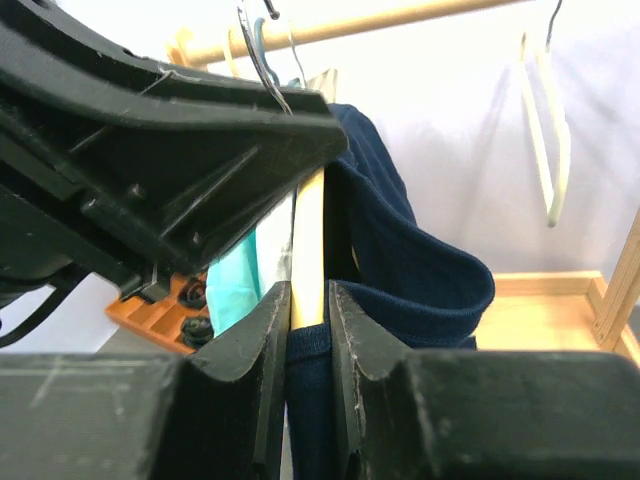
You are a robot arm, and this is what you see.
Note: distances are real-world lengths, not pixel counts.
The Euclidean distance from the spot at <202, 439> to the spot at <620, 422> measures 4.0 cm.
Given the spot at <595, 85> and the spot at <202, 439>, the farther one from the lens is the spot at <595, 85>.
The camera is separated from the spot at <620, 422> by 3.0 cm.
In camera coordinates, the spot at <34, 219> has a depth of 11.9 cm.
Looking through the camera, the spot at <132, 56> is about 15.1 cm away.
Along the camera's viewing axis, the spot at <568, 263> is 73.2 cm out.
